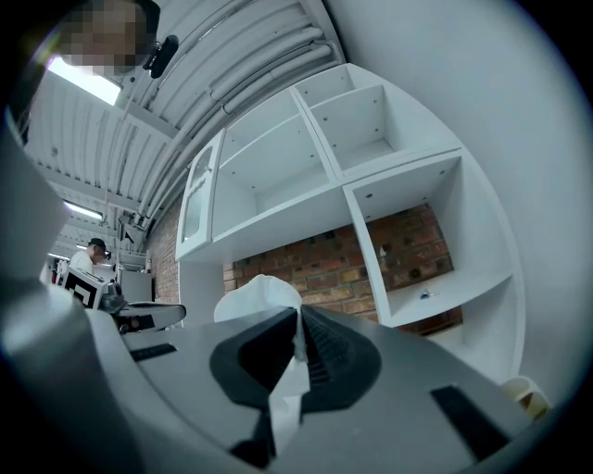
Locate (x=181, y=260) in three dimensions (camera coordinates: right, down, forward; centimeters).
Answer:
(-50.9, 9.4, 49.5)

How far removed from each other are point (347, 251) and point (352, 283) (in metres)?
0.12

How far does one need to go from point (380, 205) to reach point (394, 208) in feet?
0.25

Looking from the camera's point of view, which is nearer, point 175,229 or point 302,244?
point 302,244

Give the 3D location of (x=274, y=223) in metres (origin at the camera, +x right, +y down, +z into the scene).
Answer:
(-0.064, -0.040, 0.361)

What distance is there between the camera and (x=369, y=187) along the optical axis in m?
0.24

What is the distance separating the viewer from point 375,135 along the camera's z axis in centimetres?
44.3

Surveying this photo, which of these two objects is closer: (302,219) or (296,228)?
(302,219)

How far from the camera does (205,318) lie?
51.0 centimetres

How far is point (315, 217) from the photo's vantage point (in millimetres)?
369

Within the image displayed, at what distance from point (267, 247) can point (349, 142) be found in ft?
1.76

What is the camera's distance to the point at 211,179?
454mm

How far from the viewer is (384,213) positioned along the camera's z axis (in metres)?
0.38

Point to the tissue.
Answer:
[258, 297]

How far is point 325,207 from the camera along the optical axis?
32.8cm

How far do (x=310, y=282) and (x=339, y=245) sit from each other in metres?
0.18

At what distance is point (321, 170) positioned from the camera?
54.9cm

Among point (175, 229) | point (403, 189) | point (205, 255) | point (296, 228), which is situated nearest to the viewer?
point (403, 189)
